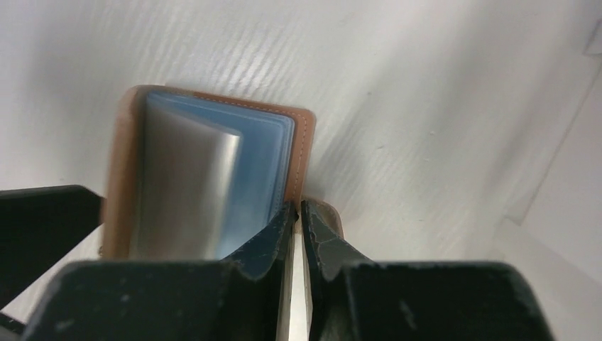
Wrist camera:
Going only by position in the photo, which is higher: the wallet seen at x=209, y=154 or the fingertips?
the wallet seen at x=209, y=154
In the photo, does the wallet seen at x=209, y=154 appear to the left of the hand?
yes
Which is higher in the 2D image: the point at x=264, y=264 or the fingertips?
the fingertips
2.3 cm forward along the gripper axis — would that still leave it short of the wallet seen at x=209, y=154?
no
